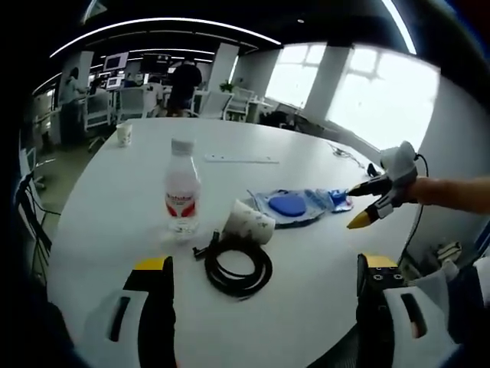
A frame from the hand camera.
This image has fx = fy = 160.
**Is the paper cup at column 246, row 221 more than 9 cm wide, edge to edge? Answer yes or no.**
no

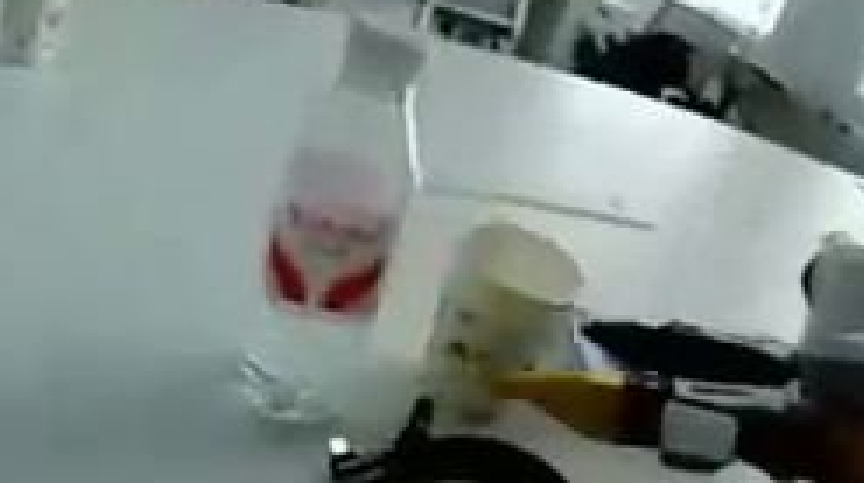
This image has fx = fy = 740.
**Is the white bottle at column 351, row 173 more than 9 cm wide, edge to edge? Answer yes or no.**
no

